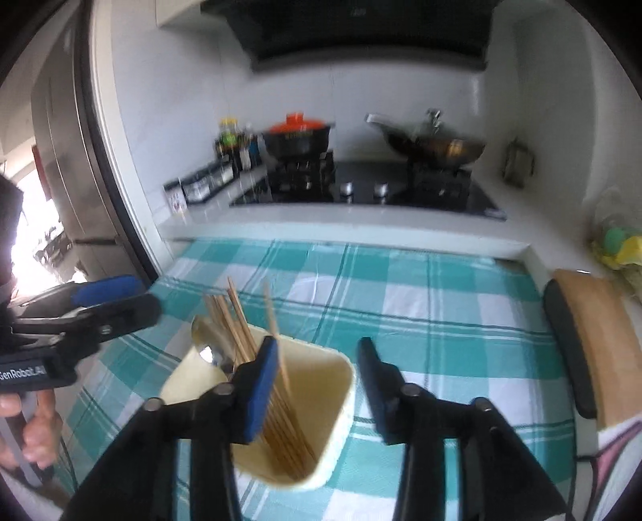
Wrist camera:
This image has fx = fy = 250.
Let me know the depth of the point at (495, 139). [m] The distance between the lens and the point at (495, 139) is 0.673 m.
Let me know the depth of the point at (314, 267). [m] The distance between the lens and the point at (314, 267) is 0.492 m.
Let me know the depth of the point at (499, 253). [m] The distance between the lens and the point at (499, 253) is 0.429 m.
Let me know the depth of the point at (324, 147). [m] The distance between the lens and the point at (324, 147) is 0.693 m.
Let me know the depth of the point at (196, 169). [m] The distance between the lens and the point at (196, 169) is 0.791 m.
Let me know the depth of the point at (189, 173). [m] The distance between the lens and the point at (189, 173) is 0.763 m.
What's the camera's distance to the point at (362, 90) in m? The point at (362, 90) sits 0.734 m from the camera.
